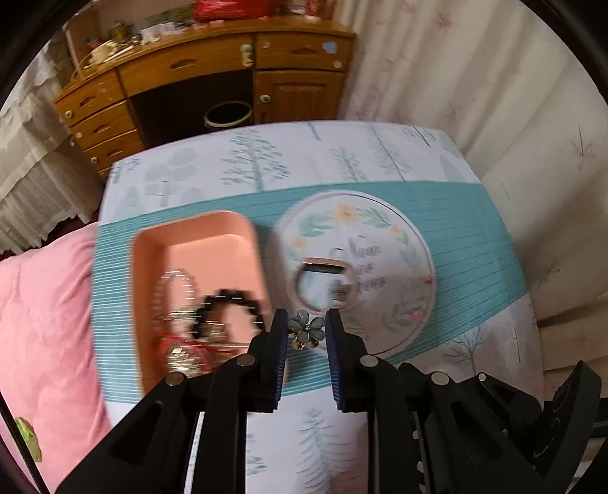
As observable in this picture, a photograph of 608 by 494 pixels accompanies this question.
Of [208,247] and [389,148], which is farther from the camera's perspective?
[389,148]

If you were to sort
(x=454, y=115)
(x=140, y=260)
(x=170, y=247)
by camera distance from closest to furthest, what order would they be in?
(x=140, y=260) → (x=170, y=247) → (x=454, y=115)

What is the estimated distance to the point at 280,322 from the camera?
0.105 metres

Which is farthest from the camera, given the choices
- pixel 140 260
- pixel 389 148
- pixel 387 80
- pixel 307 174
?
pixel 387 80

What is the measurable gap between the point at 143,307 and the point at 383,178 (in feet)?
1.116

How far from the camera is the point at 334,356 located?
89mm

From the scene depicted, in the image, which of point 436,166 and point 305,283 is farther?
point 436,166

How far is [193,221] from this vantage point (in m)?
0.210

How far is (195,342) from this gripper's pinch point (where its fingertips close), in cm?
11.1

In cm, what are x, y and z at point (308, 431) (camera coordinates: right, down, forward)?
(0.6, 17.1, 18.4)

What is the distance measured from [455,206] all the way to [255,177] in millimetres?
306

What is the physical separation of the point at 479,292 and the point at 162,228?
0.403 m

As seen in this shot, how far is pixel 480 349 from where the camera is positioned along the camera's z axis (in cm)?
22.9

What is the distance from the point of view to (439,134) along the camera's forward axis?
39.0cm

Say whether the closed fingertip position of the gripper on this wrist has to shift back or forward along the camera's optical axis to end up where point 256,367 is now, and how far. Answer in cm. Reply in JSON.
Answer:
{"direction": "back", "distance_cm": 5.5}

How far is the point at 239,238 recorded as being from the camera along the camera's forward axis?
247 mm

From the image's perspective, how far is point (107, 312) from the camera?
0.652 ft

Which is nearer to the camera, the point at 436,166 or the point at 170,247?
the point at 170,247

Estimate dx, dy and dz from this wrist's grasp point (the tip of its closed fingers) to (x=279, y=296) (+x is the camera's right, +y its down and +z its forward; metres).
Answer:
(-0.023, 0.005, 0.102)

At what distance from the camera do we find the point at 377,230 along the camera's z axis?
27.4cm

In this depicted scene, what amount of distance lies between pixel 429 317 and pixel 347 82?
2.880 feet

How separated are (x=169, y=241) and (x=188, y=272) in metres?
0.042

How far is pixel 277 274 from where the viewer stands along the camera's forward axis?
24.1 centimetres

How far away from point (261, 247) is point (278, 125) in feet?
0.700

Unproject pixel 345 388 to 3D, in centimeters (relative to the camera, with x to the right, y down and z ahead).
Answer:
(1.4, 4.4, 6.8)

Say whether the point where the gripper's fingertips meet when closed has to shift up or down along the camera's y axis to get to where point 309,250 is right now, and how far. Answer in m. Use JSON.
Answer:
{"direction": "up", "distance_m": 0.043}

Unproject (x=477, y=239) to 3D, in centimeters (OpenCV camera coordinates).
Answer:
(27.6, -2.9, 29.4)
